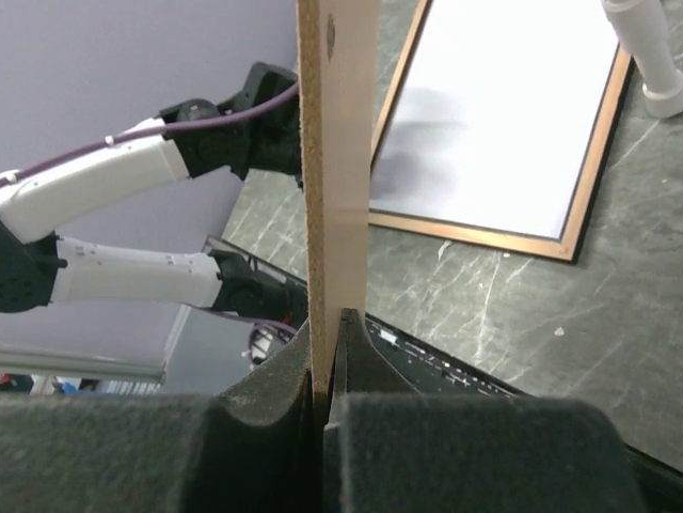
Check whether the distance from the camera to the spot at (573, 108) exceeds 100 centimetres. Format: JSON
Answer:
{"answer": false}
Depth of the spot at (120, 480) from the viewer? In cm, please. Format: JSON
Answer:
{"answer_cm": 3.0}
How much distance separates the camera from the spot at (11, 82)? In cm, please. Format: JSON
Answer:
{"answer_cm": 68.6}
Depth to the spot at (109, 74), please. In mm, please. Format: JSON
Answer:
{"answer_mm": 765}
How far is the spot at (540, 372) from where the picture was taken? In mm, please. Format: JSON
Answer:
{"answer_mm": 475}
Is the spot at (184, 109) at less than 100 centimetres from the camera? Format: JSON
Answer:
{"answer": true}
